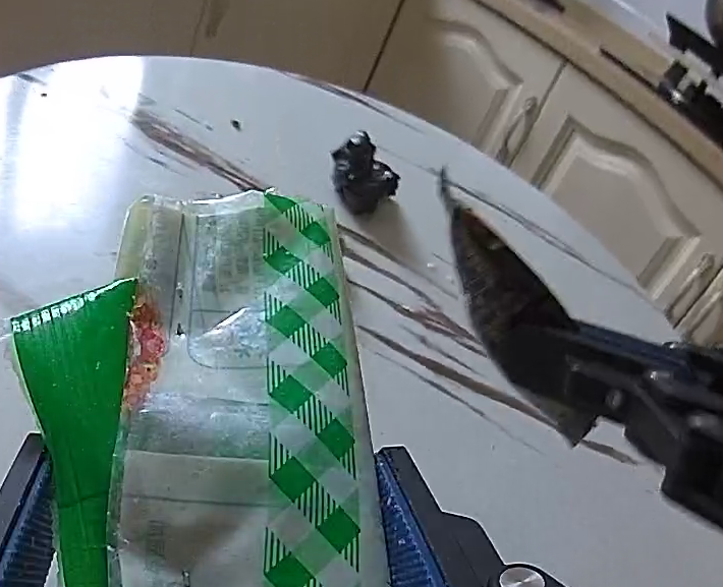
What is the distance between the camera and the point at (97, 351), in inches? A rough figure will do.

It's 4 in away.

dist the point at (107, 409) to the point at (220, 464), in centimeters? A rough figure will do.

That's roughly 2 cm.

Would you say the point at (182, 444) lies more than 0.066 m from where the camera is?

yes

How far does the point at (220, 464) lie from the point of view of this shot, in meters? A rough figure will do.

Estimated at 0.10 m.

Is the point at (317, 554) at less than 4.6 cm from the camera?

no

